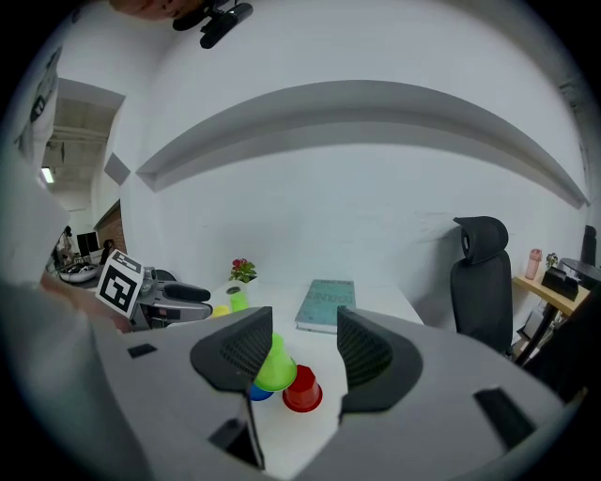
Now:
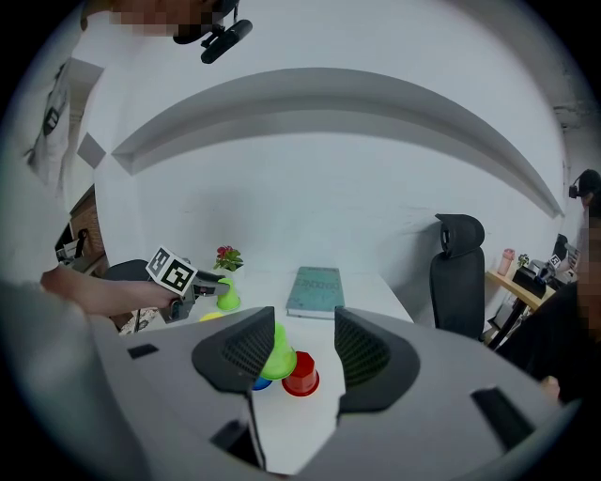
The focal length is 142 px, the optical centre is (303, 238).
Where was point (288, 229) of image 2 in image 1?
[300, 242]
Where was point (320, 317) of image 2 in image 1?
[331, 331]
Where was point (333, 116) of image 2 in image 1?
[338, 127]
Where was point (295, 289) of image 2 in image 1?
[306, 302]
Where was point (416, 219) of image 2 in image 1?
[433, 225]
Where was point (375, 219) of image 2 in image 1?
[388, 228]
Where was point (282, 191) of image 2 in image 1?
[293, 204]
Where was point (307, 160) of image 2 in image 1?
[316, 173]
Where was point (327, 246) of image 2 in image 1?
[340, 258]
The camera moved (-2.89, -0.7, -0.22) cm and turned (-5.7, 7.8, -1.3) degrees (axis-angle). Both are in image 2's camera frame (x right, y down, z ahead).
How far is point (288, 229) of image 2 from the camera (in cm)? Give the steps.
Same point in image 1: (300, 242)
Lens distortion: small
With the camera's turn undone = (300, 242) rotated by (5.7, -7.8, 1.3) degrees = (281, 228)
Parallax in x = 281 − 288 = -7 px, too small to triangulate
Depth ≈ 56.9 cm
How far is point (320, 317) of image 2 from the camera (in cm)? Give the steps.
Same point in image 1: (331, 331)
Lens distortion: too large to triangulate
Depth ≈ 37.3 cm
